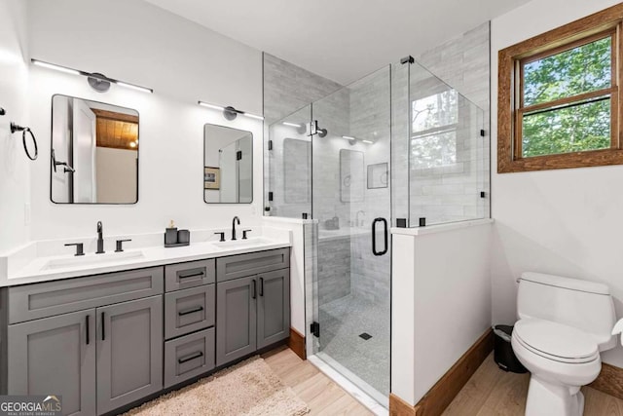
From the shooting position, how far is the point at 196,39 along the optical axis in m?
2.38

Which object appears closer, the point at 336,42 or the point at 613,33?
the point at 613,33

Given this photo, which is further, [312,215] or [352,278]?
[352,278]

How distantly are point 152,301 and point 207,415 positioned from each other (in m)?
0.75

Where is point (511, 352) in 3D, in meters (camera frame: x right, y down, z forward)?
(1.52, 1.09, 1.96)

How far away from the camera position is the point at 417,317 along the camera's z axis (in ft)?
4.67

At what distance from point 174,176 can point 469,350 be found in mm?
2746

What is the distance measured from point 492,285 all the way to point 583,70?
6.03 ft

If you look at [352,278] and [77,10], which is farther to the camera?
[352,278]

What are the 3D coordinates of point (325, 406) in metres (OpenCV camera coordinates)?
(0.09, 1.25, 1.62)

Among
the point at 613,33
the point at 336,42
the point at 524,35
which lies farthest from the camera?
the point at 336,42

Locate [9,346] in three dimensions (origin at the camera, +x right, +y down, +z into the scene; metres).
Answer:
(-1.42, 0.65, 1.21)

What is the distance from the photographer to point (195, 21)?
2355mm

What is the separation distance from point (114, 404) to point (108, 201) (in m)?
1.33

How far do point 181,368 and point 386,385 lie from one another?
4.61 feet

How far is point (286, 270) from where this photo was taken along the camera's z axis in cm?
228

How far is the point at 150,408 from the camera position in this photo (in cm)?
157

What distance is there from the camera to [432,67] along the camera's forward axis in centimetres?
273

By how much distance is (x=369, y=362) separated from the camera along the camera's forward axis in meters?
2.05

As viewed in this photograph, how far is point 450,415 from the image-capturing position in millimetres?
1566

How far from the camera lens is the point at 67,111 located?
181 cm

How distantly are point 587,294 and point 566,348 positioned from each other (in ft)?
1.77

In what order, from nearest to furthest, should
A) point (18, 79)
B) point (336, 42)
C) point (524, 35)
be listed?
point (18, 79), point (524, 35), point (336, 42)
